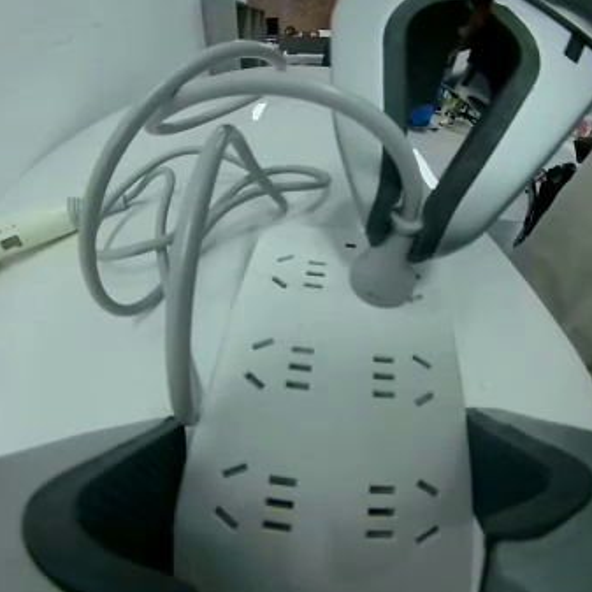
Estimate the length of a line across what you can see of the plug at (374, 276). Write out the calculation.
True size ≈ 2.9 cm
Edge pixels: (350, 283), (416, 266)
Size in the image = √((416 - 350)² + (283 - 266)²) = 68 px
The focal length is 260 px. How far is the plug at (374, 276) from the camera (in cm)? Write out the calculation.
Distance from the camera = focal length × true size / size in the image = 260 × 2.9 / 68 = 11.1 cm
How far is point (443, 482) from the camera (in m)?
0.078
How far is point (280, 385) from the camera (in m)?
0.093
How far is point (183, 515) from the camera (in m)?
0.061
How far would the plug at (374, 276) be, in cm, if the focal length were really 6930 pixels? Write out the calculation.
Distance from the camera = focal length × true size / size in the image = 6930 × 2.9 / 68 = 295.5 cm
